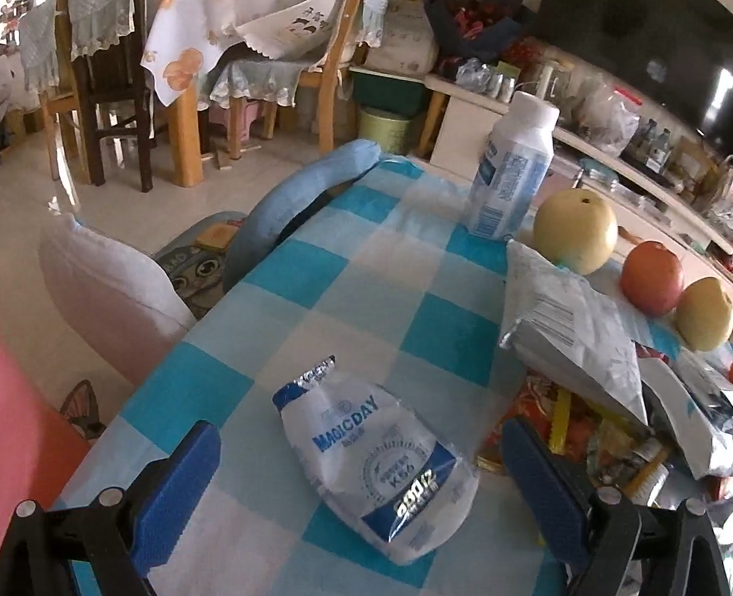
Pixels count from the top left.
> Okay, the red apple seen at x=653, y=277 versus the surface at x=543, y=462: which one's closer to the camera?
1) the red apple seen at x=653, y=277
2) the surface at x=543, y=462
2
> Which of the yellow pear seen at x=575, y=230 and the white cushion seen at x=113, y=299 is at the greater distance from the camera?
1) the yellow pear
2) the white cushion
1
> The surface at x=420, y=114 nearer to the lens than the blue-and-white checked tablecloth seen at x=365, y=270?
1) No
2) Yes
1
